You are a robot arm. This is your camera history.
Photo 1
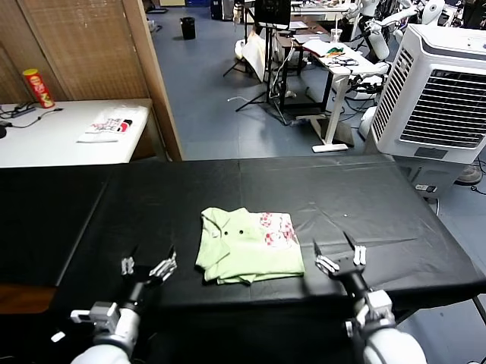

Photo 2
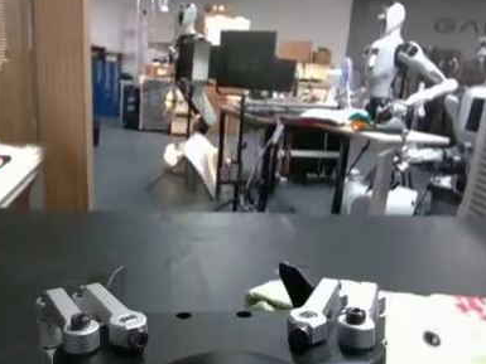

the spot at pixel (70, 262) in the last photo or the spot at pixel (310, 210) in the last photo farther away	the spot at pixel (310, 210) in the last photo
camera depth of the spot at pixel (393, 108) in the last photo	2.72 metres
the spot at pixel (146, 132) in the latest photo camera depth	6.06 metres
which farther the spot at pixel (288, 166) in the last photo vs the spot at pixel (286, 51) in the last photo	the spot at pixel (286, 51) in the last photo
